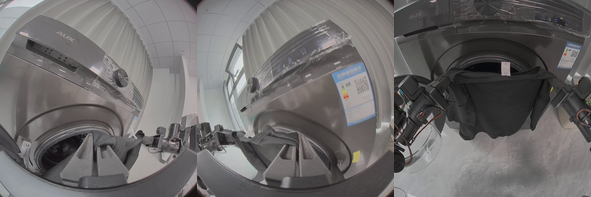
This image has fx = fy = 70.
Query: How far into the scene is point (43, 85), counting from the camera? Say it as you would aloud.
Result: ten centimetres
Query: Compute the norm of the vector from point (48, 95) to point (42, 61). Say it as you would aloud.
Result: six centimetres
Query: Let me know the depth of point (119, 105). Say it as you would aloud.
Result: twenty-three centimetres
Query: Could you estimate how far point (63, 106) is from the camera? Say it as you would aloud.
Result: thirteen centimetres
